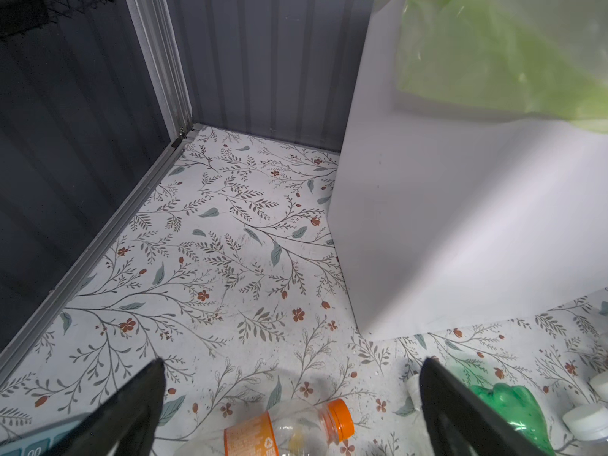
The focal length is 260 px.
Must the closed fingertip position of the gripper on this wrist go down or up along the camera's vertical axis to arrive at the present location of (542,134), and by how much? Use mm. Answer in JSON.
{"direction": "up", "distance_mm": 85}

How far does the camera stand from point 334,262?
38.6cm

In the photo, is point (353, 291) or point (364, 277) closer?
point (364, 277)

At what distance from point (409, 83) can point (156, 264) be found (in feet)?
1.168

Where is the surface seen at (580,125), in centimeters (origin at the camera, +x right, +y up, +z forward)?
(9.8, 3.4, 9.7)

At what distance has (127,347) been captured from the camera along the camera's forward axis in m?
0.286

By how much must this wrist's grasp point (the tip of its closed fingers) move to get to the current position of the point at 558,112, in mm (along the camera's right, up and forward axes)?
(98, 90, 5)

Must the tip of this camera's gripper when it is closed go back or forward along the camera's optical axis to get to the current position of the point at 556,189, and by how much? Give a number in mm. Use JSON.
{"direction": "forward", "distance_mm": 27}

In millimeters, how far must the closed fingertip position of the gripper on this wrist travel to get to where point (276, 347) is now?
231

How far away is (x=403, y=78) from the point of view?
155 millimetres

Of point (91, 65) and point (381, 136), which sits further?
point (91, 65)

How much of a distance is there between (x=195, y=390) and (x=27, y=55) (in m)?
0.396

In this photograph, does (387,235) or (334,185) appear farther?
(334,185)

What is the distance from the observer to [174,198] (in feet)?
1.381

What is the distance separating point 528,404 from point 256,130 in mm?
580

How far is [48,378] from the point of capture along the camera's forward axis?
26.0 centimetres

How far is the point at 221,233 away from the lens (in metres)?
0.392

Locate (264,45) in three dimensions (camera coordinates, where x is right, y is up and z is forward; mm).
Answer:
(-70, 298, 444)

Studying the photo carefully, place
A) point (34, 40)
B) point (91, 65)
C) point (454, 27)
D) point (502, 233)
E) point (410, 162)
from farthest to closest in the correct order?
point (91, 65)
point (34, 40)
point (410, 162)
point (502, 233)
point (454, 27)

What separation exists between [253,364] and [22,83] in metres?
0.397

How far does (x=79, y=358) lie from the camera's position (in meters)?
0.274

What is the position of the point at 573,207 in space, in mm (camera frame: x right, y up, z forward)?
(136, 10, 136)

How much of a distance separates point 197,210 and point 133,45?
0.927 feet

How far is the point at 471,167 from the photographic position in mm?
139

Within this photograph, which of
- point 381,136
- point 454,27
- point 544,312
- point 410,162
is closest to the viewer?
point 454,27

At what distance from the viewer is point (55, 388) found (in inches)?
10.08

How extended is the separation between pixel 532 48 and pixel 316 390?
1.006 ft
